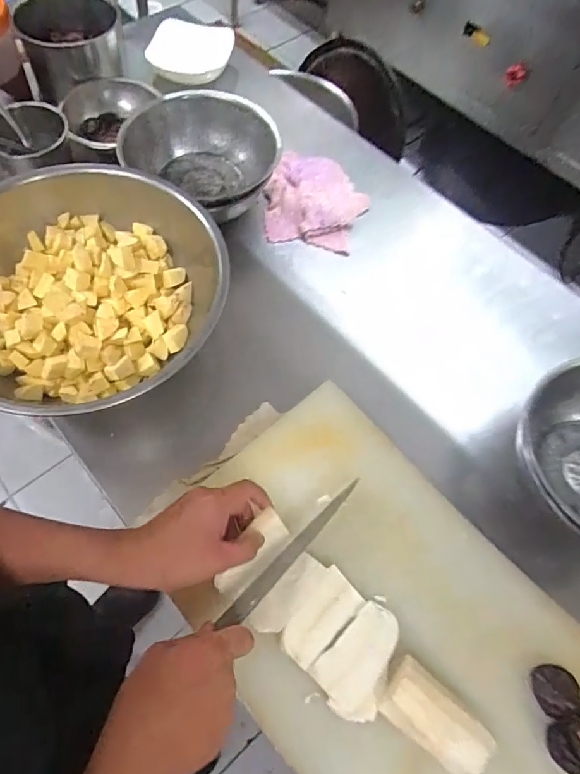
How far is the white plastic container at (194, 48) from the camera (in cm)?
90.2
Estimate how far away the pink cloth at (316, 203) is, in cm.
75.0
